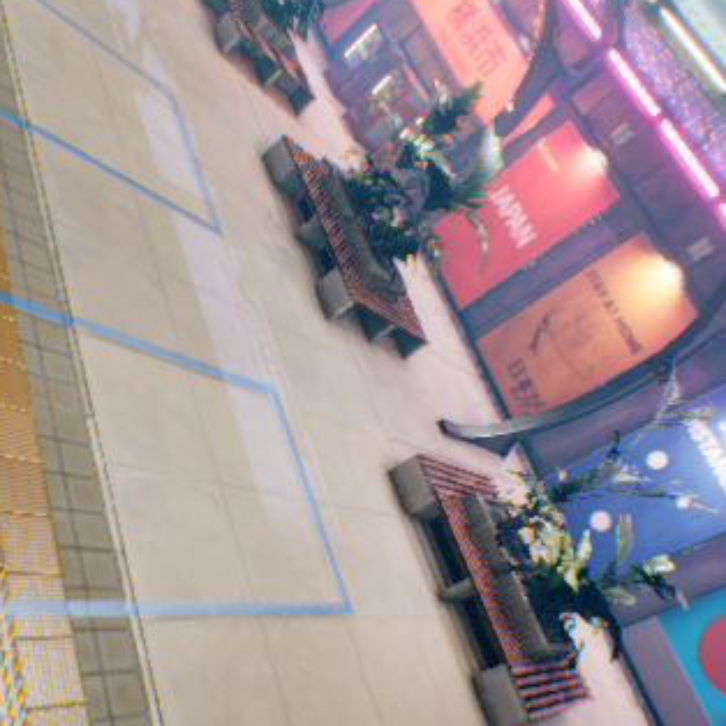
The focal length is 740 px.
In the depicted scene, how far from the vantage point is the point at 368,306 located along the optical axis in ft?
42.1

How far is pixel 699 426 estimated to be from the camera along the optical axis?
51.4 feet

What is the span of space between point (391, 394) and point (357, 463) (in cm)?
285

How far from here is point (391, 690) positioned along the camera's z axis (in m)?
8.04

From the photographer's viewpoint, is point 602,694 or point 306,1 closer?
point 602,694

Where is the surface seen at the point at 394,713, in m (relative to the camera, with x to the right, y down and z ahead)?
(0.34, 3.91, 7.82)

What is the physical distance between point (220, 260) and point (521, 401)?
31.0 ft

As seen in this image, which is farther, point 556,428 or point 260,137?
point 556,428

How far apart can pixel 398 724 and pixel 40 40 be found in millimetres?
9715

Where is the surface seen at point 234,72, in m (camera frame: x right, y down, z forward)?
(-2.77, -5.89, 16.23)

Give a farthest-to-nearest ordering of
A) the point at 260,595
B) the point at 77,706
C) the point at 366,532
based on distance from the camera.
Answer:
1. the point at 366,532
2. the point at 260,595
3. the point at 77,706

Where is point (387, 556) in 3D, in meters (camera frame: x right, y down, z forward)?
(0.30, 2.64, 9.74)

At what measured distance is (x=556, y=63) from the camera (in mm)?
17882

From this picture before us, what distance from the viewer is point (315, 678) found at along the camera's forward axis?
7.08 metres

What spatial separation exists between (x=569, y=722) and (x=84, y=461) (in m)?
9.20

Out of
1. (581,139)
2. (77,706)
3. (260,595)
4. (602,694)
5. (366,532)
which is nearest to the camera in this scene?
(77,706)

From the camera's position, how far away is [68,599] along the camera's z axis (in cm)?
528

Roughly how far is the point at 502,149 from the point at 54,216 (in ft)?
46.3

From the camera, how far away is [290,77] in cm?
1720

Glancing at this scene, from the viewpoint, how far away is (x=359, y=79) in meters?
22.3

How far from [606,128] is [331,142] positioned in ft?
21.2

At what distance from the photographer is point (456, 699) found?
9083 millimetres

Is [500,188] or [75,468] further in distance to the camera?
[500,188]
